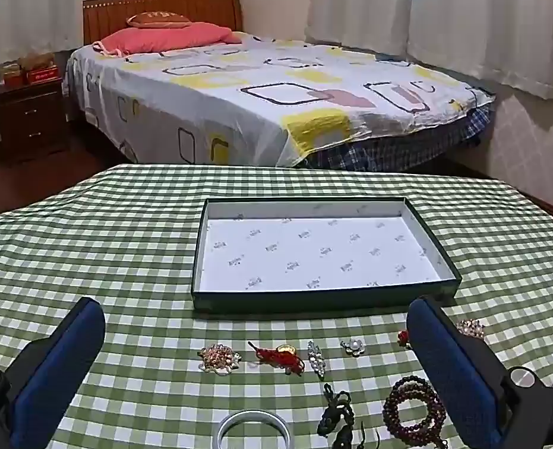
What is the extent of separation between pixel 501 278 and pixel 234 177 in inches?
21.14

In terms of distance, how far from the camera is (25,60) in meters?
1.711

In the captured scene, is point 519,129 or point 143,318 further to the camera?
point 519,129

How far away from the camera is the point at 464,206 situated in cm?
65.5

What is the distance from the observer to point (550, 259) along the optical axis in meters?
0.506

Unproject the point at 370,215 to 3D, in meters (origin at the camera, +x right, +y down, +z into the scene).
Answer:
(0.157, -0.013, 0.598)

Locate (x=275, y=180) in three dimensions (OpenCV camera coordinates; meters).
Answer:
(-0.002, -0.090, 0.742)

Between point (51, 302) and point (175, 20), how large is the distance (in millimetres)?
2295

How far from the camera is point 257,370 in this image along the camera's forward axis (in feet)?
1.139

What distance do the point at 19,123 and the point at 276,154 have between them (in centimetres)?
184.5

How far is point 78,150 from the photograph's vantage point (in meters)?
2.041

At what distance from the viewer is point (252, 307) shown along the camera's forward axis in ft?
1.335

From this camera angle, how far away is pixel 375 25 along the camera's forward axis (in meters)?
1.875

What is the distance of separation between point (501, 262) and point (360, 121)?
569 millimetres

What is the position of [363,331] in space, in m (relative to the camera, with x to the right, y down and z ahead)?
(0.099, 0.122, 0.396)

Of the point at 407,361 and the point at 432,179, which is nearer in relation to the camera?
the point at 407,361

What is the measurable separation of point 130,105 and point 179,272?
1.140 meters

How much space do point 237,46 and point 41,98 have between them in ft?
4.225

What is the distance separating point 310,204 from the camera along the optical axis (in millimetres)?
582

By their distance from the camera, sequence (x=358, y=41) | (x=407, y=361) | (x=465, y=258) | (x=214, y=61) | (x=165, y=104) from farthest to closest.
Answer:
1. (x=358, y=41)
2. (x=214, y=61)
3. (x=165, y=104)
4. (x=465, y=258)
5. (x=407, y=361)

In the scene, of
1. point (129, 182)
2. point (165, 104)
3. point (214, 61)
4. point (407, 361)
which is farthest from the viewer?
point (214, 61)

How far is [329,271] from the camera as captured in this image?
19.05 inches

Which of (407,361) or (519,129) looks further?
(519,129)
